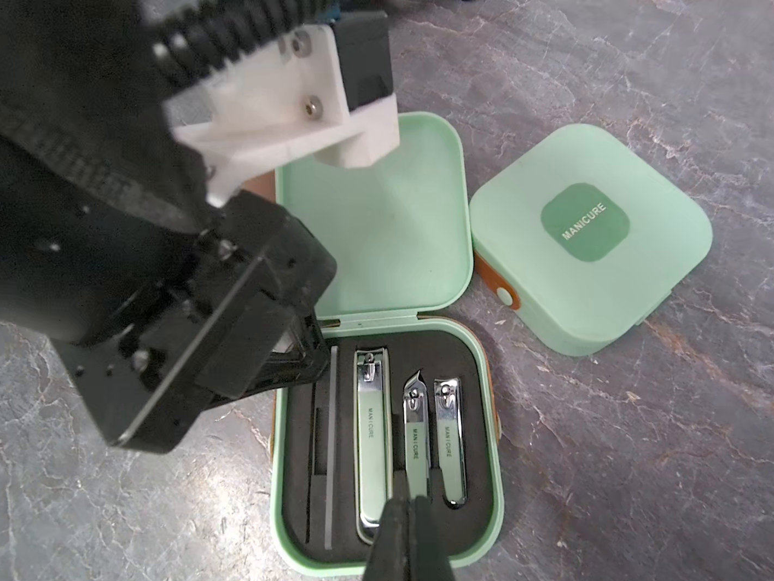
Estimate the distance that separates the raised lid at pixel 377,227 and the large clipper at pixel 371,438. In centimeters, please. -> 10.8 centimeters.
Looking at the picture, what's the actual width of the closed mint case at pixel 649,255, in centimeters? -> 10.8 centimeters.
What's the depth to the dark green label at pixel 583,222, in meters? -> 0.204 meters.
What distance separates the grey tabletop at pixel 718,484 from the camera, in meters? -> 0.181 meters.
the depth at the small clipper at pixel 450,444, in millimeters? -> 182 millimeters.
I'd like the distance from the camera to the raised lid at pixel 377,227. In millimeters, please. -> 212 millimeters.
